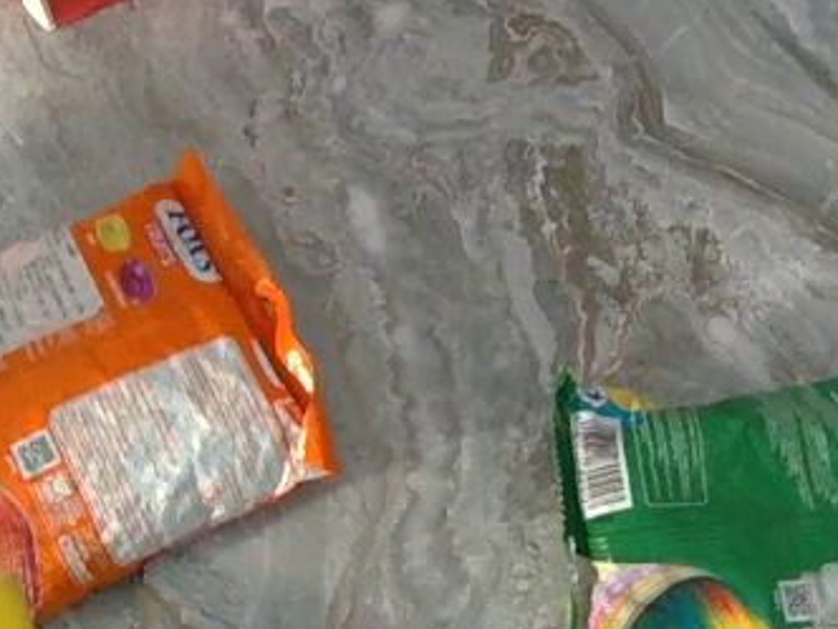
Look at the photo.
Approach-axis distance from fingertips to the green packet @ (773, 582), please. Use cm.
15.0
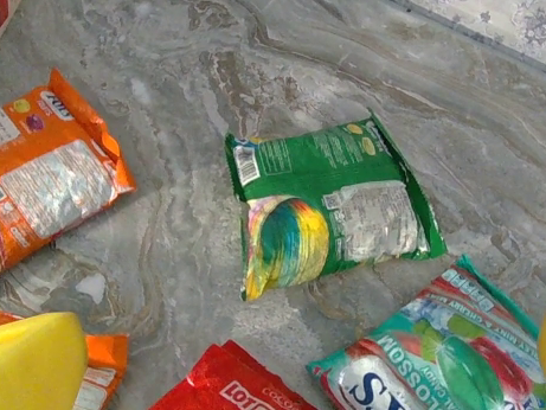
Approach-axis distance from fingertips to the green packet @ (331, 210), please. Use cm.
21.3
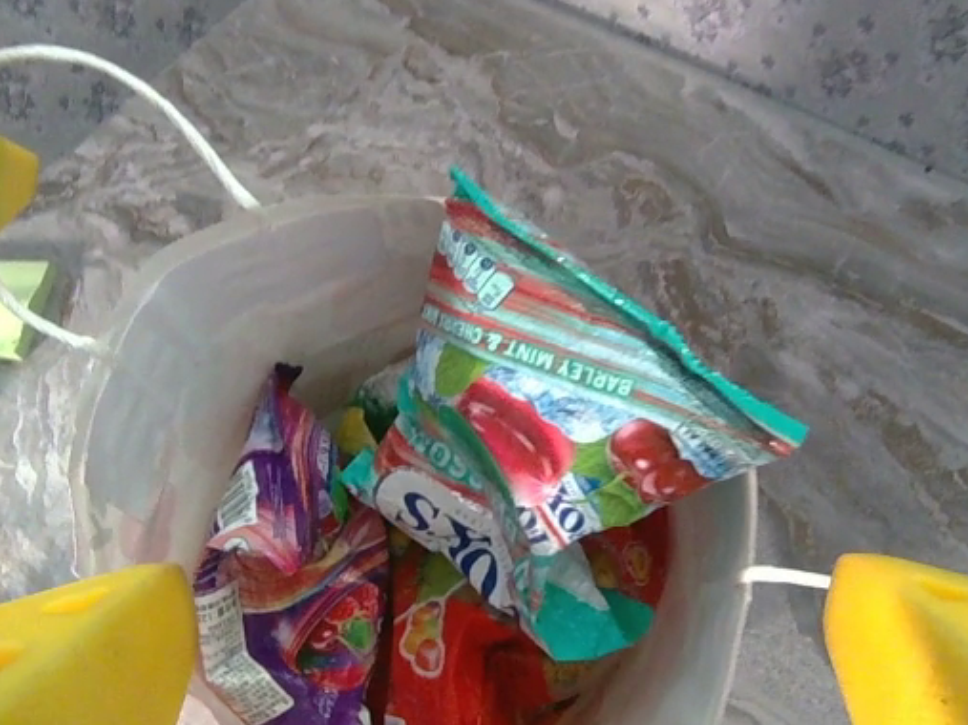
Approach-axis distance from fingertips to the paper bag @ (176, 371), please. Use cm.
16.9
